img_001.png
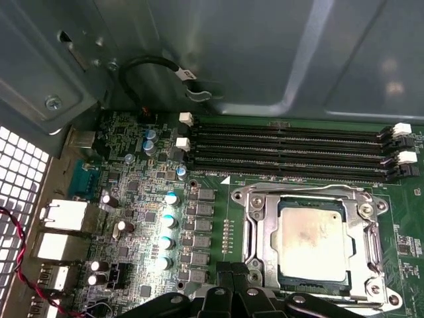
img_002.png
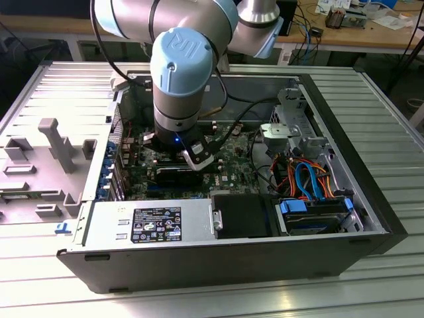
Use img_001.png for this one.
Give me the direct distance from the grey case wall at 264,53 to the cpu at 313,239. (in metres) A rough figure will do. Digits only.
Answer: 0.11
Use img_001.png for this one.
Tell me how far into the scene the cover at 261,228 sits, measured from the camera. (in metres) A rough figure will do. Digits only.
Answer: 0.17
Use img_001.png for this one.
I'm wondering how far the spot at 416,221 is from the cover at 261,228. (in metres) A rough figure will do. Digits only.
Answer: 0.10
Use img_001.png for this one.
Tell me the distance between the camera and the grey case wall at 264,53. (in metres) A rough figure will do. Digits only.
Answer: 0.15
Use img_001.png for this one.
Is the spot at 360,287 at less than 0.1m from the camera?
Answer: No
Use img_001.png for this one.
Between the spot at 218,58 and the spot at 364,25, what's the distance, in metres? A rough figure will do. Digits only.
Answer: 0.08
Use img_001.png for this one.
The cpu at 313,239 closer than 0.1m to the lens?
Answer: No
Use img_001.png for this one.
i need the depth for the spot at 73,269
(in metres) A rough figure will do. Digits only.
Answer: 0.16
